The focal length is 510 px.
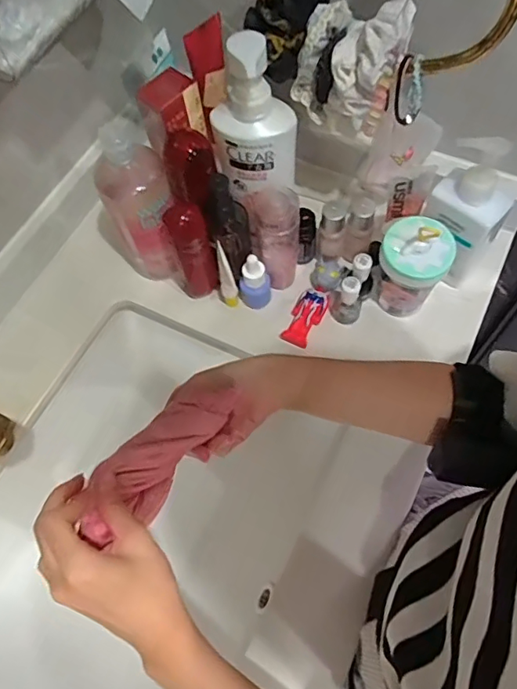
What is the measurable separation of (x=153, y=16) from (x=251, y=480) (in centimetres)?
55.5

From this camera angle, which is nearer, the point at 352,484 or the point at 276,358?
the point at 276,358

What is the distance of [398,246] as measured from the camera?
488mm

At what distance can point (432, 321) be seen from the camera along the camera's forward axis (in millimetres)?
558

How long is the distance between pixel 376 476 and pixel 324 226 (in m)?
0.29

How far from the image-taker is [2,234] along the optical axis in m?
0.56

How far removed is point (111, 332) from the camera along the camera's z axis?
2.059 ft

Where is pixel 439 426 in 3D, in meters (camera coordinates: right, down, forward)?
(0.140, 0.063, 0.394)

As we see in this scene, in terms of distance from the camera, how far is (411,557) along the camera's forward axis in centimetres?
36.3

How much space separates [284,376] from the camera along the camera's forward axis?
0.42m

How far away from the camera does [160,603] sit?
0.32 meters

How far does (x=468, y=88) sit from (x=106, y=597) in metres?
0.62

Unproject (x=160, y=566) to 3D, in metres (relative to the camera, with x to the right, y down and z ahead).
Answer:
(-0.064, 0.144, 0.330)

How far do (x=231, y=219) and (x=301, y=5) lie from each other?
191 mm

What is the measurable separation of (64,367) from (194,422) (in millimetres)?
261

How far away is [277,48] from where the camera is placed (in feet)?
1.40

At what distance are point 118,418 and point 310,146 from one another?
42.8 centimetres

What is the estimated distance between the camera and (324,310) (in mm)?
558

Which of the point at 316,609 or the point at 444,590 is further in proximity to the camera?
the point at 316,609

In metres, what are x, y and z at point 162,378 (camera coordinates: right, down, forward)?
(-0.126, 0.045, 0.672)

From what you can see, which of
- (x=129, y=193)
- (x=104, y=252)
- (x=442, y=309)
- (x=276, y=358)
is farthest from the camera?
(x=104, y=252)

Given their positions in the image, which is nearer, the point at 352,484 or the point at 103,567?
the point at 103,567

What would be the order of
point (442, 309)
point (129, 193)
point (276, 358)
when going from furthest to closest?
point (442, 309) → point (129, 193) → point (276, 358)
